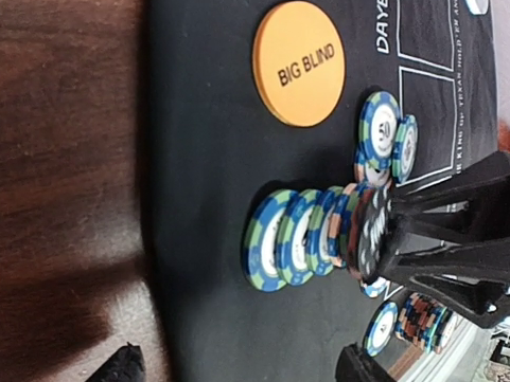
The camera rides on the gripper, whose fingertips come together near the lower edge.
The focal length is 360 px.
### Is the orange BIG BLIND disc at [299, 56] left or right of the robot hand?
right

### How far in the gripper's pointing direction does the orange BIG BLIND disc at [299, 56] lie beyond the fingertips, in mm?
71

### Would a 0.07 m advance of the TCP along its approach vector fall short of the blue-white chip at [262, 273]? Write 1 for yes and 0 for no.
0

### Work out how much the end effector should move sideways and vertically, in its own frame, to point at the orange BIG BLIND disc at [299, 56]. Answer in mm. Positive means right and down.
(21, -77)

